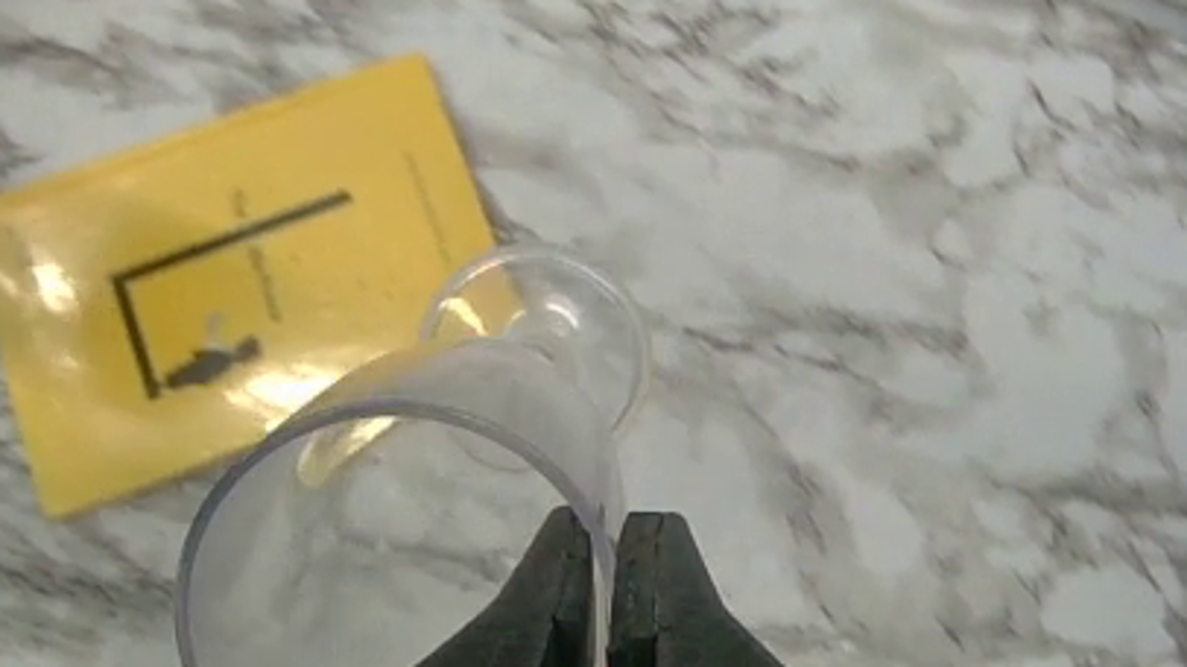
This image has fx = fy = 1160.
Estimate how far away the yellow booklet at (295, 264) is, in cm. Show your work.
Actual span ≈ 21.4 cm
Edge pixels: (5, 364), (478, 202)
Span in pixels = √((478 - 5)² + (364 - 202)²) = 500 px
Distance = focal length × actual span / span in pixels = 1160 × 21.4 / 500 = 49.6 cm
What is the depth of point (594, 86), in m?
0.540
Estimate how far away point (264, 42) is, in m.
0.540
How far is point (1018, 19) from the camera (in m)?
0.556
